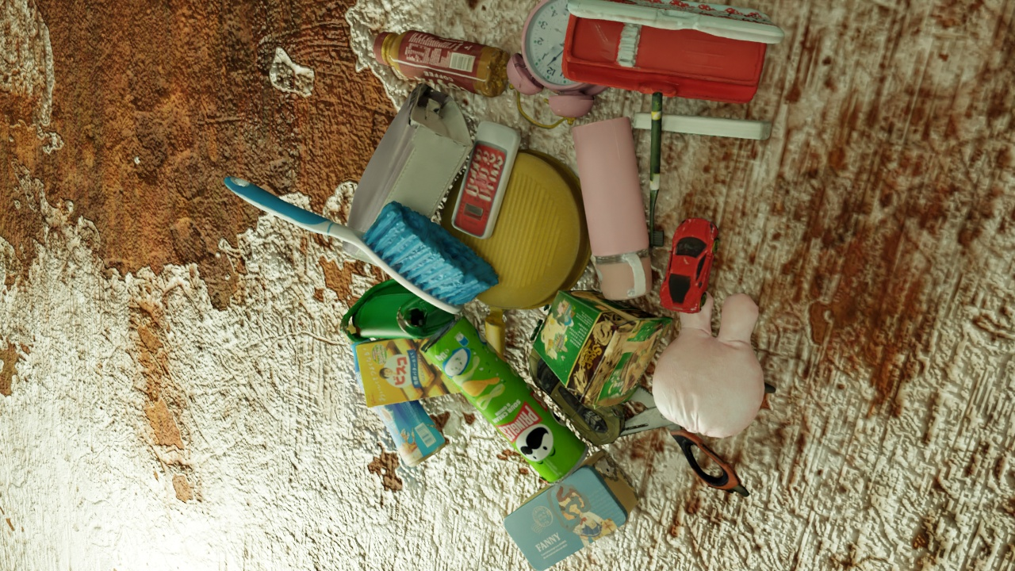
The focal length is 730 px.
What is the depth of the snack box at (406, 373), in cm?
98.2
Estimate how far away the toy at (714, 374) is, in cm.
79.7
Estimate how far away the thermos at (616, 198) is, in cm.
80.7
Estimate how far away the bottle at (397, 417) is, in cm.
103.4
